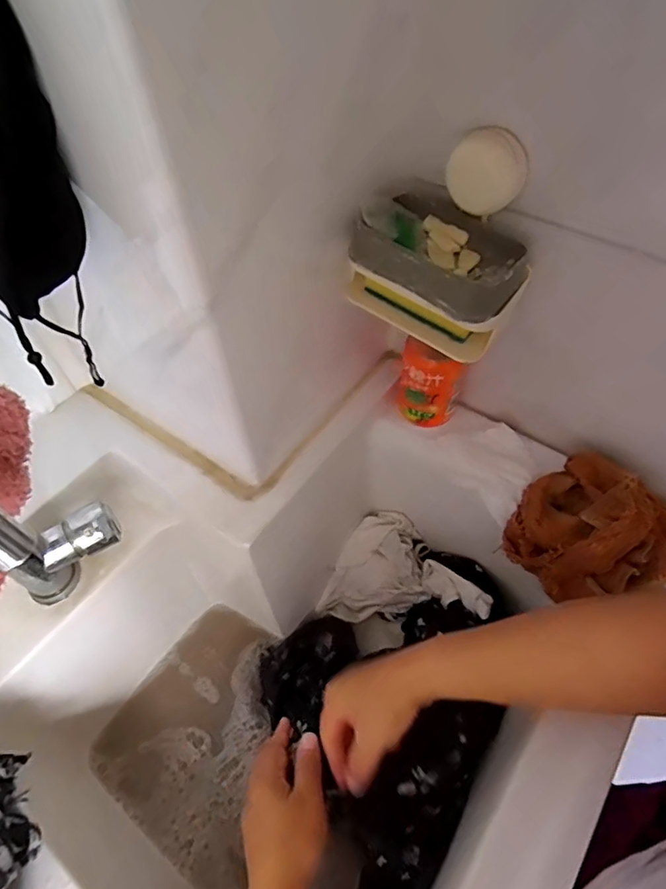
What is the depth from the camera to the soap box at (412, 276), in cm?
41.3
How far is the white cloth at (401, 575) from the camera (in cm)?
61.2
